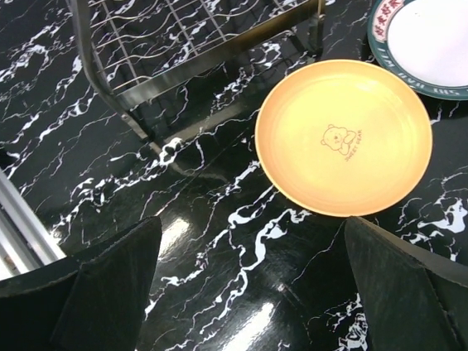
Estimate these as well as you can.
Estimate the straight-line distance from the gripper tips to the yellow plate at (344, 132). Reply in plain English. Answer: Estimated at 283 millimeters.
